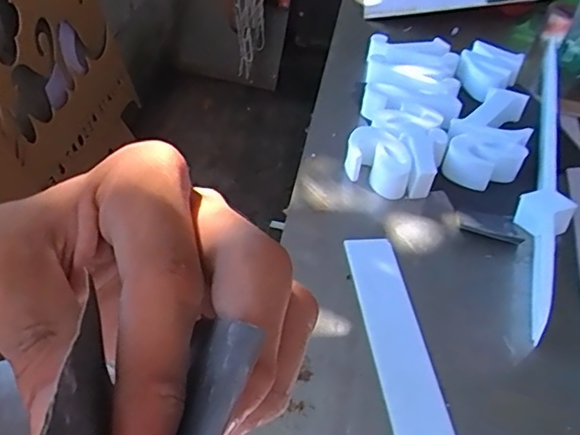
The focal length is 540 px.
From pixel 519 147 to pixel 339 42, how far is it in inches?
17.86

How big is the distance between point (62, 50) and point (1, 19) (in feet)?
0.990

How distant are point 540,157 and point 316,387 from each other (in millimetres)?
409

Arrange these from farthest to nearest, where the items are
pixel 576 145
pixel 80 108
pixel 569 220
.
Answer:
pixel 80 108 > pixel 576 145 > pixel 569 220

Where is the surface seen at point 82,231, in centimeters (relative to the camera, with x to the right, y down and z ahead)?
(-5.6, 0.4, 14.6)

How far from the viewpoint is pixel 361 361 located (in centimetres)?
48.6

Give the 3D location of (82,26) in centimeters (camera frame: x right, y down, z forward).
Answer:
(-59.0, -54.2, 154.7)

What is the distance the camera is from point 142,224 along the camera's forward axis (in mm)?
130

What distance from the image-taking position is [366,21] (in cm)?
99.1

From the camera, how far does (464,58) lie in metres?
0.840

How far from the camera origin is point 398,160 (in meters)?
0.644

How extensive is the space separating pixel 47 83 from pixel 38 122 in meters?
0.144

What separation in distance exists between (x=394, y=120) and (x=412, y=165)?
0.089 metres

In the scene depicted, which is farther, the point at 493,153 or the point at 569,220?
the point at 493,153

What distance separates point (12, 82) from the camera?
46.61 inches

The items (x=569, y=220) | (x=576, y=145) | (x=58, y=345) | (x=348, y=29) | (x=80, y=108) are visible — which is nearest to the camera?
(x=58, y=345)

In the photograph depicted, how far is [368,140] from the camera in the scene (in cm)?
66.9

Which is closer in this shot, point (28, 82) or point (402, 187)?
point (402, 187)

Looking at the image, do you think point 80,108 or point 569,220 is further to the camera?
point 80,108

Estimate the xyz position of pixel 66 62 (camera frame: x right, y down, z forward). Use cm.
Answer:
(-60.9, -42.2, 148.2)

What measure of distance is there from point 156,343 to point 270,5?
2.280 metres

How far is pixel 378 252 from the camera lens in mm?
580

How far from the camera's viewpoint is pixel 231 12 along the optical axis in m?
2.089
